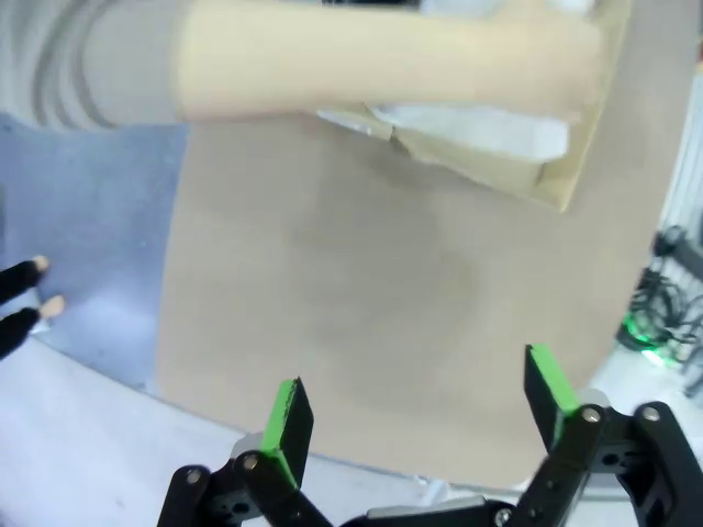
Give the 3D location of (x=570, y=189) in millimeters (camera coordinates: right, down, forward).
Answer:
(233, -87, 381)

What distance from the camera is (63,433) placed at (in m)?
1.78

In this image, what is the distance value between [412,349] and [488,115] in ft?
0.96

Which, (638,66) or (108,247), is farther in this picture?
(108,247)

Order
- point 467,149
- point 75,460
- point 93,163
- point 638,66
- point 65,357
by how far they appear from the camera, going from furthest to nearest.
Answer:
point 75,460, point 65,357, point 93,163, point 638,66, point 467,149

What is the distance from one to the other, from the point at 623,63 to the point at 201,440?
79.04 inches

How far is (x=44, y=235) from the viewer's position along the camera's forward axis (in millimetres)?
1481

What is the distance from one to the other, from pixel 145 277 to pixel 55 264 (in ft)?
1.86

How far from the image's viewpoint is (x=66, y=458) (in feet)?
6.08

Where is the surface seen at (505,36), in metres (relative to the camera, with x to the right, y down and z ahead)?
(0.090, -0.140, 0.199)

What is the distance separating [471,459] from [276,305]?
0.37 metres

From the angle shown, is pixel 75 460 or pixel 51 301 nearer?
pixel 51 301

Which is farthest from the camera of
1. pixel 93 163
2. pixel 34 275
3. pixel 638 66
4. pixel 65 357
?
pixel 65 357

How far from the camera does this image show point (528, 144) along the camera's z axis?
1.127 feet

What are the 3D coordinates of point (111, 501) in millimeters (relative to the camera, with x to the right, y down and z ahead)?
(-1578, 1500, 1929)

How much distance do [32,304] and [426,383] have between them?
6.526 feet

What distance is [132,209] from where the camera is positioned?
1.41 meters

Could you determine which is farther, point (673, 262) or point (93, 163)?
point (93, 163)

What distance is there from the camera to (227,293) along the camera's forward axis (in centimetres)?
47.7

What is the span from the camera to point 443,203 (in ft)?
1.42

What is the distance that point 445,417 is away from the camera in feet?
1.69

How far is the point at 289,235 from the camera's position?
452 millimetres

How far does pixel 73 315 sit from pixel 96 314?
17.0cm
